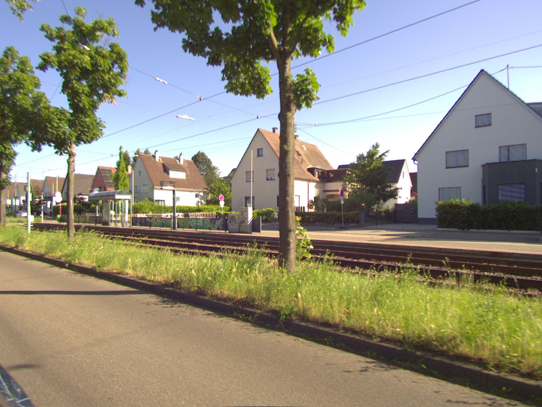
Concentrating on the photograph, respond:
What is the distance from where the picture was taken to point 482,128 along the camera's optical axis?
84.2 feet

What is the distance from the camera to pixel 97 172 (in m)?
68.7

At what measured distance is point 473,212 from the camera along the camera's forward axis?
21.0 m

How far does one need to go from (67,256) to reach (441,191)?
26463 mm

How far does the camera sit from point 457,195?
87.7 ft

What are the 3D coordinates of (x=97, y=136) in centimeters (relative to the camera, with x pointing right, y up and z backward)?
(-692, 257, -1330)

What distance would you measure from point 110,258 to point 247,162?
108 ft

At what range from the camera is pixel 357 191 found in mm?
33976

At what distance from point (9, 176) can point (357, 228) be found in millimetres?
22946

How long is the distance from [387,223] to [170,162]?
4427 cm

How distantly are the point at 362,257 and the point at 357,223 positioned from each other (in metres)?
15.6

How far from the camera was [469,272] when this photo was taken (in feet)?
27.7

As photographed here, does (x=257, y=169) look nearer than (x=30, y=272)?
No

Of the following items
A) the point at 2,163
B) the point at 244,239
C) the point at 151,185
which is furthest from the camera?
the point at 151,185

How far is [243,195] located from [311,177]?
8.70 metres

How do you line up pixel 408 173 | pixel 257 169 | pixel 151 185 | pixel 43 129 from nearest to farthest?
pixel 43 129
pixel 257 169
pixel 151 185
pixel 408 173

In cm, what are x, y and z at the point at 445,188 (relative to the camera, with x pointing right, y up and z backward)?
(1390, 114, -2718)

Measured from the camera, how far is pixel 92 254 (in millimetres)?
10707

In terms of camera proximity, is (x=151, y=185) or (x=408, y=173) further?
(x=408, y=173)

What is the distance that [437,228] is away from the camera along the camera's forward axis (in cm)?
2627

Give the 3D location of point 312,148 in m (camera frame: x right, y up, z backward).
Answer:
(6.23, 7.91, -50.44)

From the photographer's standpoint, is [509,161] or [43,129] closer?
[43,129]

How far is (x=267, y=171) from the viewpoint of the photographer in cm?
3982
